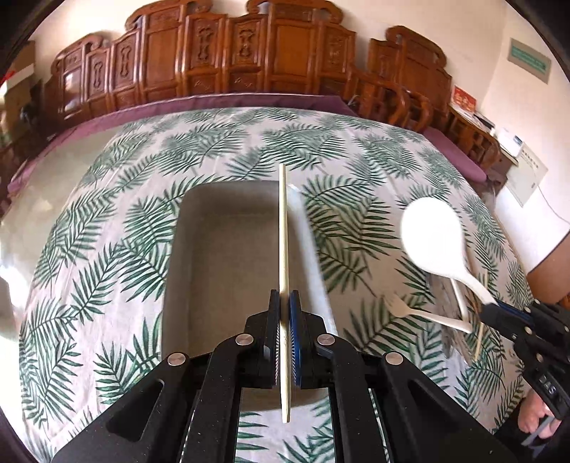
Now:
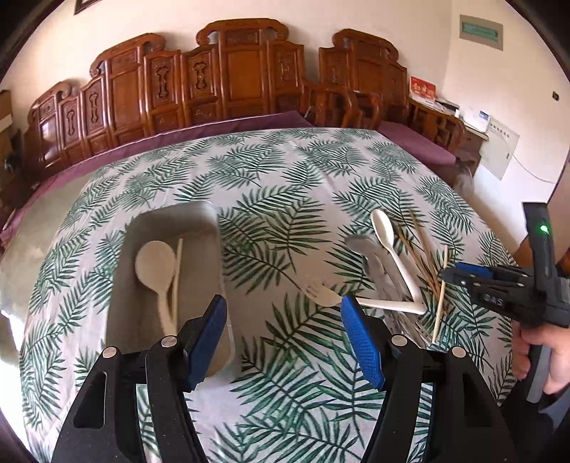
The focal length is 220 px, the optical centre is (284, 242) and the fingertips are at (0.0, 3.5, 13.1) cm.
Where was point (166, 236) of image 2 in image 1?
[220, 214]
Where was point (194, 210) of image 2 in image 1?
[264, 190]
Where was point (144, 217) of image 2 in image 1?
[202, 188]
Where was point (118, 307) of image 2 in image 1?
[172, 298]
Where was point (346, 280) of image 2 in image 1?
[413, 291]
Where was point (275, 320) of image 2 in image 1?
[352, 327]
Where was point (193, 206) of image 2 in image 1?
[263, 184]
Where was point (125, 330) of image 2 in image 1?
[175, 328]
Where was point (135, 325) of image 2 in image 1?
[186, 322]
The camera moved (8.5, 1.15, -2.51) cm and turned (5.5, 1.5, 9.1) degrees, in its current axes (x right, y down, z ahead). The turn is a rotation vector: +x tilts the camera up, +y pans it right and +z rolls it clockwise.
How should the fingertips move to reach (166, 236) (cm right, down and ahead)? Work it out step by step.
Same point in image 1: (220, 214)
Lens distortion: too large to triangulate
Depth ≈ 27.2 cm
Right of the camera ≈ -16.4 cm
Down from the camera ≈ -0.8 cm
Offset = (right, down, depth) − fingertips = (-16.4, -0.8, 27.2) − (0.0, 3.5, 13.1) = (-16.4, -4.3, 14.1) cm
If I closed now, would that point be between the fingertips? no
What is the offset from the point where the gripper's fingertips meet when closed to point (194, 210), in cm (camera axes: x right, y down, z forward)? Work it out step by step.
Same point in image 1: (264, 190)
Lens distortion: too large to triangulate
Depth ≈ 26.2 cm
Right of the camera ≈ -11.5 cm
Down from the camera ≈ -4.1 cm
Offset = (right, down, depth) − fingertips = (-11.5, -4.1, 26.2) − (0.0, 3.5, 13.1) = (-11.5, -7.6, 13.1) cm
If I closed now, would that point be between the fingertips? no
